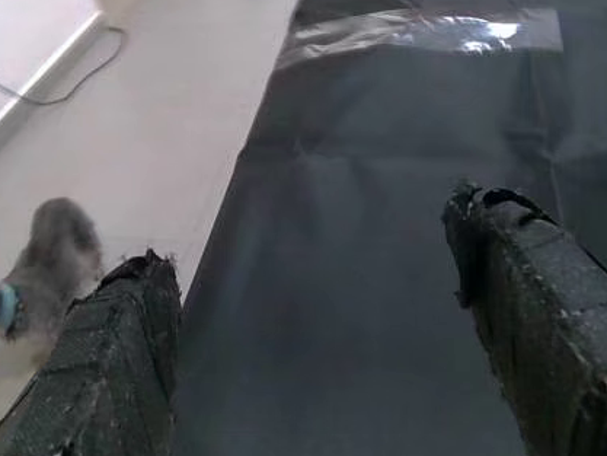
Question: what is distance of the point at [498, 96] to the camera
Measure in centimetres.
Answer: 31.9

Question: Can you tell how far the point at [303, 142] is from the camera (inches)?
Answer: 11.5

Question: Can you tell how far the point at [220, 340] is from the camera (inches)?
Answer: 8.3

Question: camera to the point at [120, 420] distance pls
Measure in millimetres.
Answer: 70

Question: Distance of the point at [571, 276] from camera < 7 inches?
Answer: yes

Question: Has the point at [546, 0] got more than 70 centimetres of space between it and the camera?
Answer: no

